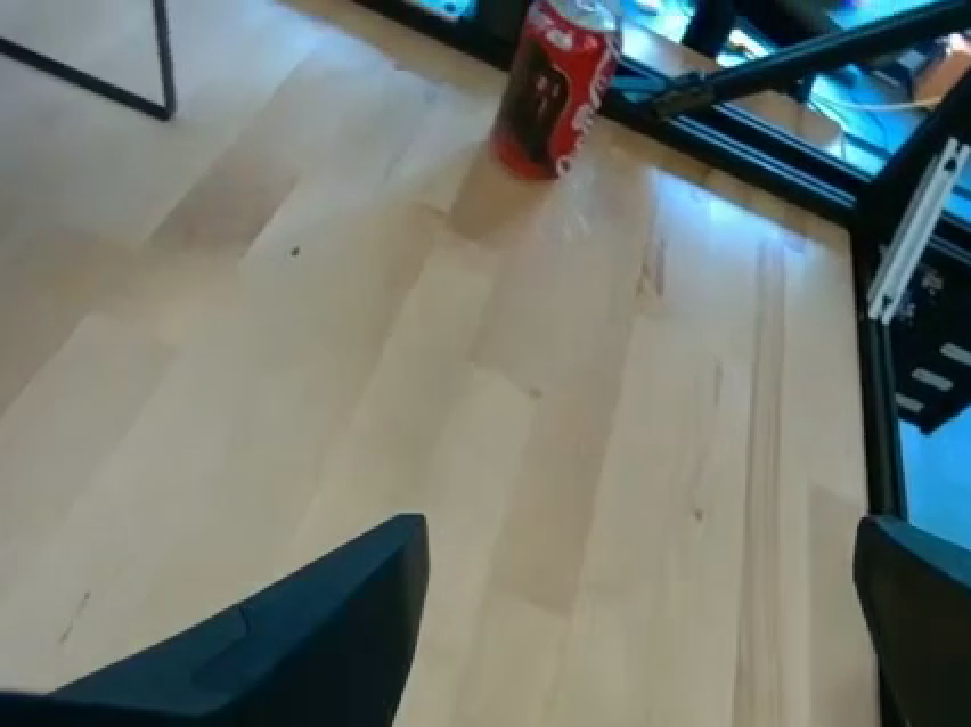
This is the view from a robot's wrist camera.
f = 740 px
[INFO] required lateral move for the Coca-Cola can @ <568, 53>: left
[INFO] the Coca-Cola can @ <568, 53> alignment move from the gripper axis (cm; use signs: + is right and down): (-1, -11)
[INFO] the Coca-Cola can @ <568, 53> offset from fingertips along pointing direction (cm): 42
